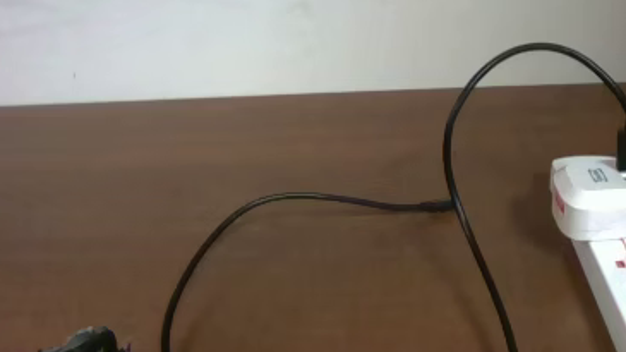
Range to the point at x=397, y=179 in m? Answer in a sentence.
It's about 0.463 metres away.
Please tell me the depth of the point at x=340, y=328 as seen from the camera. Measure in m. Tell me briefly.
Close to 0.331 metres.
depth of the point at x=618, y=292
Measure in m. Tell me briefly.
Somewhere near 0.286 metres.
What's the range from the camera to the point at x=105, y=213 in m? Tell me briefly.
Roughly 0.472 metres from the viewpoint.
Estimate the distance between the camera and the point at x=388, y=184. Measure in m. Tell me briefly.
0.456 metres or so.
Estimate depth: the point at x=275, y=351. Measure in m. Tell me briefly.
Estimated at 0.325 metres.
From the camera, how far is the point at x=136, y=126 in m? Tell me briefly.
0.611 metres, roughly.
